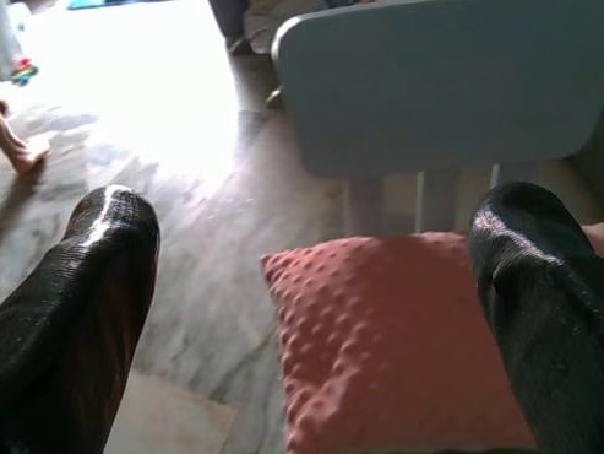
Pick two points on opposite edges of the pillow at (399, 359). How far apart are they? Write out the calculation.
Physical span: about 22.0 cm
Edge pixels: (385, 239), (410, 452)
Span in the image = sqrt((410 - 385)^2 + (452 - 239)^2) = 214 px
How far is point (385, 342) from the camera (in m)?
0.477
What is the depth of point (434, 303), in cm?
49.8
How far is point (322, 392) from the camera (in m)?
0.472
